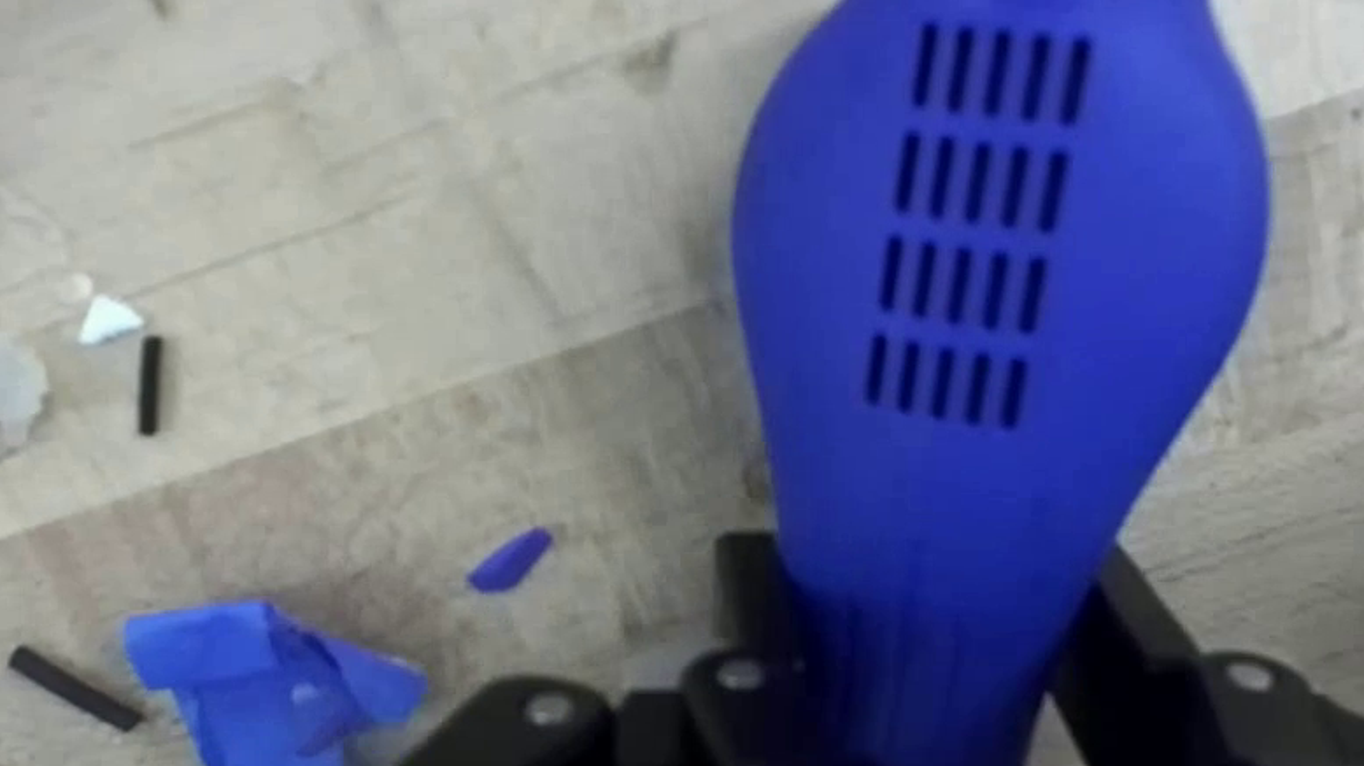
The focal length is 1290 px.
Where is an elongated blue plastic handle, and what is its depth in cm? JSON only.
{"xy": [1003, 162], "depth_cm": 12.2}
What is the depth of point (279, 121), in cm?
16.6
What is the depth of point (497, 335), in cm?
17.9
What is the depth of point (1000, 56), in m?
0.121
